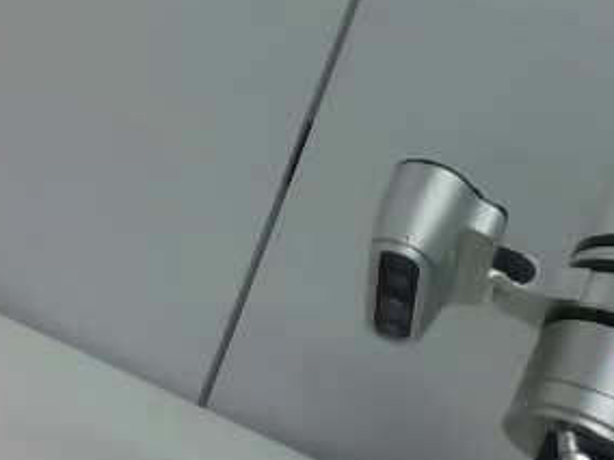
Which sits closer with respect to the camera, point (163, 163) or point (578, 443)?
point (578, 443)

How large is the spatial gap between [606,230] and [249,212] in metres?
0.36

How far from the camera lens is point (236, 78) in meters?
0.87

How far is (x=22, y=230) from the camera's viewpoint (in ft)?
3.00

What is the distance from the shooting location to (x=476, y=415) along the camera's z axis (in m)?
0.86

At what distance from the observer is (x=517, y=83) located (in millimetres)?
829

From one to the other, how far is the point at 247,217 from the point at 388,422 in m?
0.16

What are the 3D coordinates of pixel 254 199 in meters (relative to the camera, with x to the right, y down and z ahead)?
(-0.035, -0.020, 0.874)

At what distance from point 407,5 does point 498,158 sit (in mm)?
112

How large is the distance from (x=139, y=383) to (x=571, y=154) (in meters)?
0.32

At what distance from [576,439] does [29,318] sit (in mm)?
509

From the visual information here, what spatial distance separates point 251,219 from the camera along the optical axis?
2.873ft

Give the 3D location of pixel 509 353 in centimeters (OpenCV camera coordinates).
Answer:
(12.7, 7.8, 84.9)

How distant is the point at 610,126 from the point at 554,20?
73mm

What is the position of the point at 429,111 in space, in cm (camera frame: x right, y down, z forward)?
(7.7, -7.5, 84.2)

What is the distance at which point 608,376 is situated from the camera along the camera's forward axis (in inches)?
19.88

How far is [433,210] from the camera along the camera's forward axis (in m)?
0.57

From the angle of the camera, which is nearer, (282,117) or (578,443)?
(578,443)

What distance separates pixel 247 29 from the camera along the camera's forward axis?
2.827 ft

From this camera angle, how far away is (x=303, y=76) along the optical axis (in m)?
0.86
